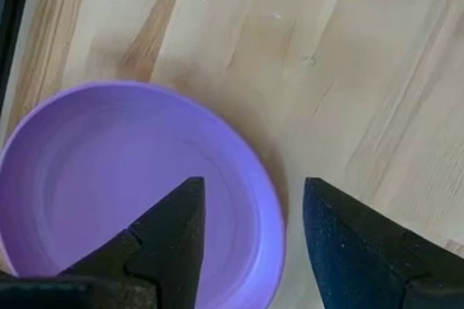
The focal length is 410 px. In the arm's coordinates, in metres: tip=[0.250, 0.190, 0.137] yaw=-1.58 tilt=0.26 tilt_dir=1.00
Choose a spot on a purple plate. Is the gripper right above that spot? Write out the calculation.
Purple plate: pixel (131, 204)
Going straight down, the gripper lands at: (294, 106)
Gap right in the picture: about -0.109 m
Gap up in the picture: about -0.073 m
Picture right, in the arm's axes = (cos(yaw), sin(yaw)) = (cos(-1.58), sin(-1.58)) = (-0.009, -1.000)
Picture up, in the arm's axes = (-sin(yaw), cos(yaw)) = (1.000, -0.009)
Move = gap right * picture right + gap up * picture up = -0.109 * (-0.009, -1.000) + (-0.073) * (1.000, -0.009) = (-0.072, 0.110) m
Target = tip + move = (0.250, 0.190) + (-0.072, 0.110) = (0.178, 0.300) m
Length of the move = sqrt((-0.072)^2 + 0.110^2) = 0.131 m
Lined up (within 0.02 m)? 0.131 >= 0.02, so no
